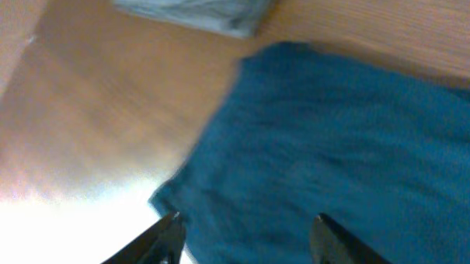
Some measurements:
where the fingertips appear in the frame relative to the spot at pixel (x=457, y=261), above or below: above
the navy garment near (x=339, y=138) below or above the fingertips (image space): above
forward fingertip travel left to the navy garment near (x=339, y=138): 0.124 m
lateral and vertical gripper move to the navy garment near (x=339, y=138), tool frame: 0.079 m right and 0.024 m down
